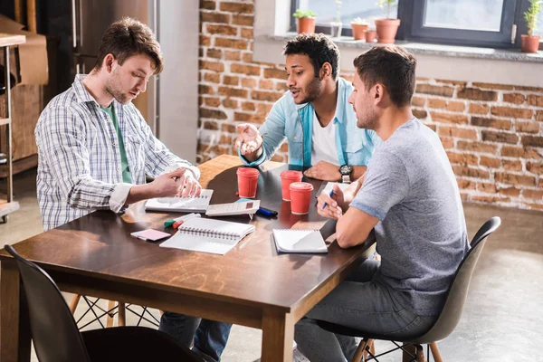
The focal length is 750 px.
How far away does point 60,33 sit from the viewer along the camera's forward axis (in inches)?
231

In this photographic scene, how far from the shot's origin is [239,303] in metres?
1.87

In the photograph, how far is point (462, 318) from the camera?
11.4 feet

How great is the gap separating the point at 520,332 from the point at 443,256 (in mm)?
1299

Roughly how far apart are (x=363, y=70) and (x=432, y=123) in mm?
3013

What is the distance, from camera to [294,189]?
2.56 metres

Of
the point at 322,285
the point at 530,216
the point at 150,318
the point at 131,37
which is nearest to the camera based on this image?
the point at 322,285

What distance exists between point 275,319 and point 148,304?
37cm

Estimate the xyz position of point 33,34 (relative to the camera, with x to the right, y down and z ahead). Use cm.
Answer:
(-171, -105, 538)

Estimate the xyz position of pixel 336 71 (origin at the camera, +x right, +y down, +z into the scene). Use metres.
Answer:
(0.29, -0.50, 3.40)

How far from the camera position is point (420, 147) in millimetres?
2227

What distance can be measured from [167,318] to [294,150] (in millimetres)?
1039

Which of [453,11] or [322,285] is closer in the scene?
[322,285]

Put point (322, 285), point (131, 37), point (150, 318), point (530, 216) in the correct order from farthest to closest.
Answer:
point (530, 216), point (150, 318), point (131, 37), point (322, 285)

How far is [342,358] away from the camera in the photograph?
2.36m

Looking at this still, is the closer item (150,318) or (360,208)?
(360,208)

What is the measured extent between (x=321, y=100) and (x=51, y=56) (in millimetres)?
3165

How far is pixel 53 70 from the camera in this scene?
587 centimetres

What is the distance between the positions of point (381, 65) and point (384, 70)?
0.06 ft

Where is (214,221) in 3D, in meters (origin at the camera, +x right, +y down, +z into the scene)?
(-0.19, 0.13, 2.43)

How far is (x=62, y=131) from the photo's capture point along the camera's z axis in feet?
8.34

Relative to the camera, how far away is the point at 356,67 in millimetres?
2463

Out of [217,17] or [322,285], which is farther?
[217,17]
